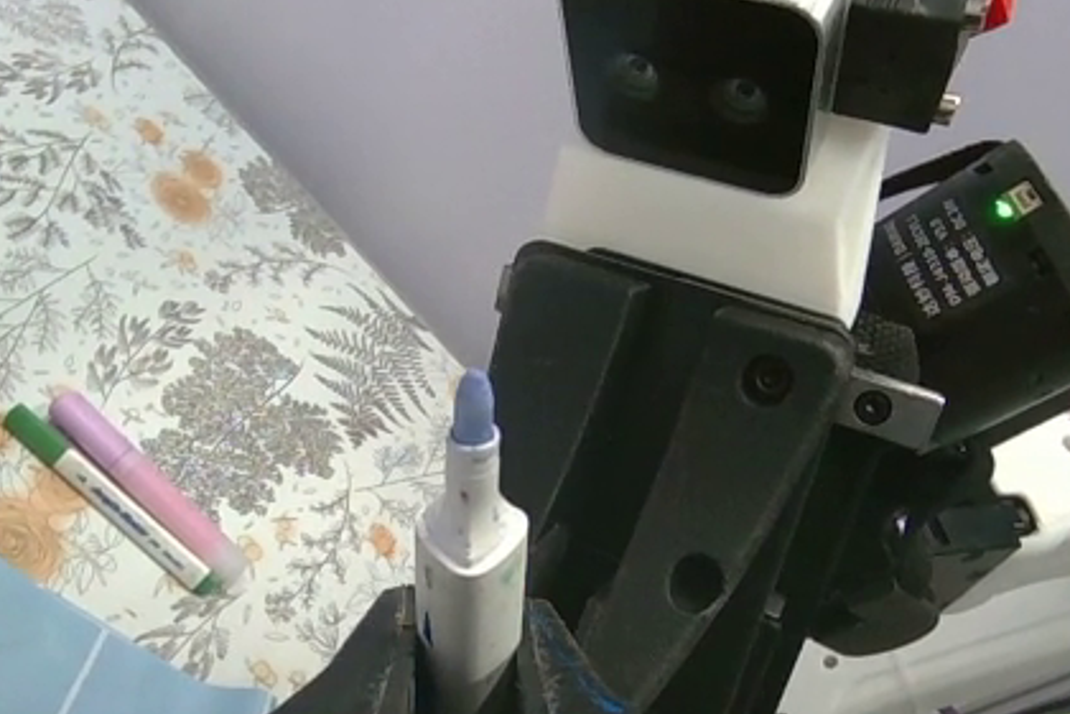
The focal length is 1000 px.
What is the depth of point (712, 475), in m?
0.154
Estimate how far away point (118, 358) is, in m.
0.519
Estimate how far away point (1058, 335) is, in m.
0.205
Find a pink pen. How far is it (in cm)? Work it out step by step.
Pixel: (75, 411)
Edge pixels: (57, 396), (241, 580)
Span in pixels = √((241 - 57)² + (580 - 396)²) = 260 px
True span ≈ 12.1 cm
Depth = focal length · true span / span in pixels = 1000 · 12.1 / 260 = 46.5 cm
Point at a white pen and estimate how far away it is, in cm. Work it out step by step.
Pixel: (24, 424)
Edge pixels: (11, 411), (212, 592)
Span in pixels = √((212 - 11)² + (592 - 411)²) = 270 px
True span ≈ 12.3 cm
Depth = focal length · true span / span in pixels = 1000 · 12.3 / 270 = 45.6 cm
